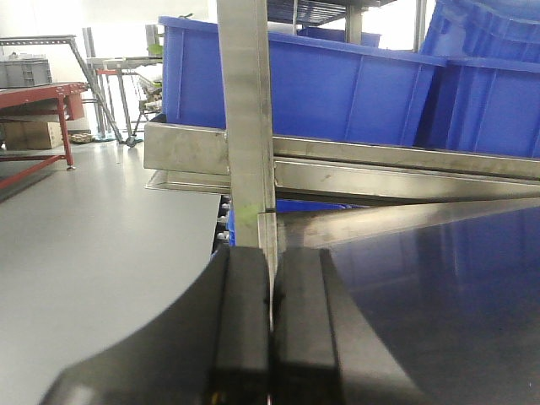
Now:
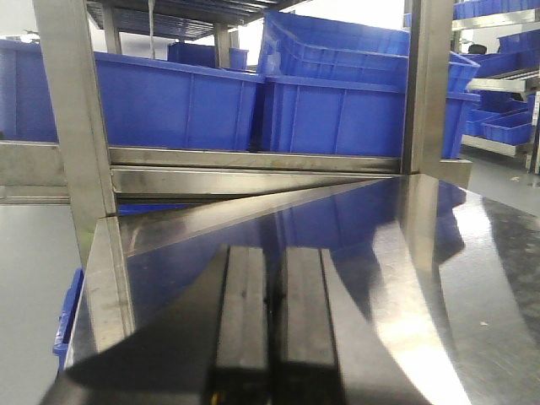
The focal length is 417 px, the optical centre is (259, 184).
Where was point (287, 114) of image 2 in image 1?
[475, 104]
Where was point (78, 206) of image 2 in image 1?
[239, 198]
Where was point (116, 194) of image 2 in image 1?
[276, 188]
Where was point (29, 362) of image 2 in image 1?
hidden
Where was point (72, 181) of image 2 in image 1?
[235, 171]
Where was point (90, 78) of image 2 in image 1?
[265, 58]
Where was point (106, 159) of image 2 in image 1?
[271, 149]
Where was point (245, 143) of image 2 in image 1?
[413, 138]
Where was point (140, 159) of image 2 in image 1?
[302, 151]
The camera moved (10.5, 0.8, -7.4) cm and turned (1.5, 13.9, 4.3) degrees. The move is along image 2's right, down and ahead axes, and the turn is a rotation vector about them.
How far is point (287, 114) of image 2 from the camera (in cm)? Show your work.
Match in image 1: (475, 104)
Lens distortion: small
With the camera's turn undone = (475, 104) rotated by (-1.5, -13.9, -4.3) degrees = (353, 111)
Shift in x = 353 - 287 = 66 px
Pixels from centre = 353 - 259 = 94 px
Depth = (focal length * move right - pixels from centre * move ahead) / shift = (417 * 10.5 - 94 * (-7.4)) / 66 = (4378.5 - (-695.6)) / 66 = 5074.1 / 66 = 76.9 cm
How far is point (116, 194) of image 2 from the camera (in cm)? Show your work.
Match in image 1: (276, 188)
Lens distortion: small
With the camera's turn undone = (276, 188) rotated by (-1.5, -13.9, -4.3) degrees = (174, 202)
Shift in x = 174 - 116 = 58 px
Pixels from centre = 174 - 259 = -85 px
Depth = (focal length * move right - pixels from centre * move ahead) / shift = (417 * 10.5 - (-85) * (-7.4)) / 58 = (4378.5 - 629) / 58 = 3749.5 / 58 = 64.6 cm
